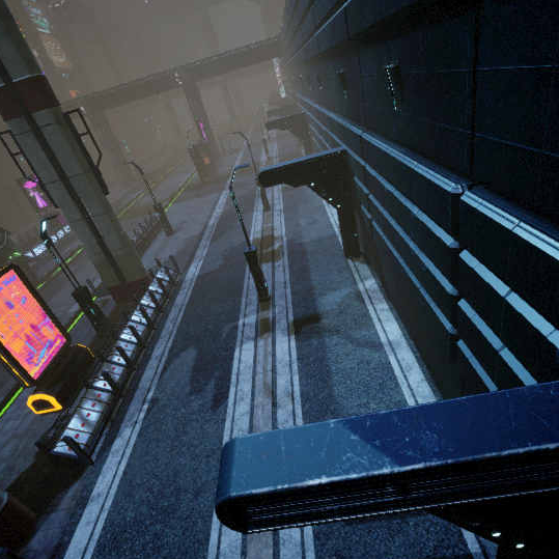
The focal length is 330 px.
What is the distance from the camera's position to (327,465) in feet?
9.76

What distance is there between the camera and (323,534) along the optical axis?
6812 millimetres

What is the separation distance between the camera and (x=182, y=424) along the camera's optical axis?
9952mm

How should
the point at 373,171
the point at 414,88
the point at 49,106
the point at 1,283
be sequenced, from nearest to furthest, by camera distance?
the point at 414,88
the point at 373,171
the point at 49,106
the point at 1,283

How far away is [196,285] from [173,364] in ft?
18.2

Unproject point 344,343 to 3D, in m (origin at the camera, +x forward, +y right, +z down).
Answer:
(11.08, 2.16, 2.13)

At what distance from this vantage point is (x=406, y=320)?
10603 mm

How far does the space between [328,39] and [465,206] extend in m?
10.1

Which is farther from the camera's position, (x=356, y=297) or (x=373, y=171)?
(x=356, y=297)

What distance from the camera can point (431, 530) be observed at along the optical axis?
254 inches

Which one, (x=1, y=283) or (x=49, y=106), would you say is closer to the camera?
(x=49, y=106)

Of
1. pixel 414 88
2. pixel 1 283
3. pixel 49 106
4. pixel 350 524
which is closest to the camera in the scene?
pixel 414 88

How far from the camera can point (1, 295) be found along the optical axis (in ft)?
68.7

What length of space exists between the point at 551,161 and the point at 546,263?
994mm

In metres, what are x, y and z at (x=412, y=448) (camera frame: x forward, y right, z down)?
(2.91, 1.15, 1.46)

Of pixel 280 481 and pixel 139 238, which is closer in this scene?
pixel 280 481

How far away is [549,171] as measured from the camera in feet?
10.7

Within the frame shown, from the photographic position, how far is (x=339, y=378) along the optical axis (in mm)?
9962

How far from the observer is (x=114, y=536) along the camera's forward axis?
25.5 ft

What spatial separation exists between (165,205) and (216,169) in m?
10.4

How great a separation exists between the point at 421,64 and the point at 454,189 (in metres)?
2.25

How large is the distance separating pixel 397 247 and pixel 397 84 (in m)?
3.80

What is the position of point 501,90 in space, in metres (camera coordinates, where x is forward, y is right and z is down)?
(3.66, 2.46, -2.10)
